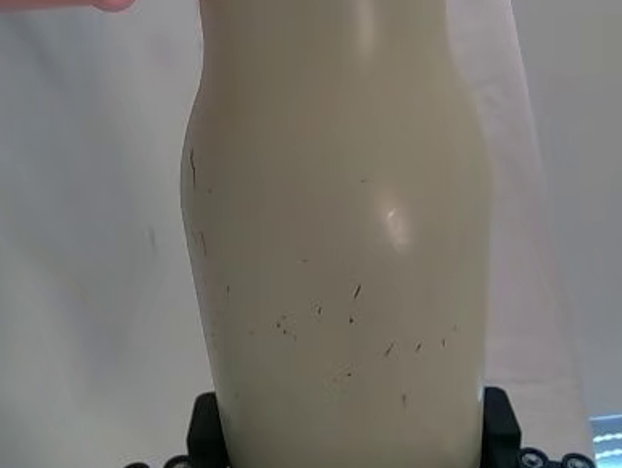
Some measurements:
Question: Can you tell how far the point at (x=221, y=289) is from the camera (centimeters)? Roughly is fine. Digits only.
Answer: 13

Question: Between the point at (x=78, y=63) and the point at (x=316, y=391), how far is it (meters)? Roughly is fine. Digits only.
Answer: 0.24

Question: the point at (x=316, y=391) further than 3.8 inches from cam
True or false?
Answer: True.

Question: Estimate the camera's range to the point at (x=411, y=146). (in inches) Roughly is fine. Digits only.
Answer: 4

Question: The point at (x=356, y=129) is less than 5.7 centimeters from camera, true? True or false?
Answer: False.

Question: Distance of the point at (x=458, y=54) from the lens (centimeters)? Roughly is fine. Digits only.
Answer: 60

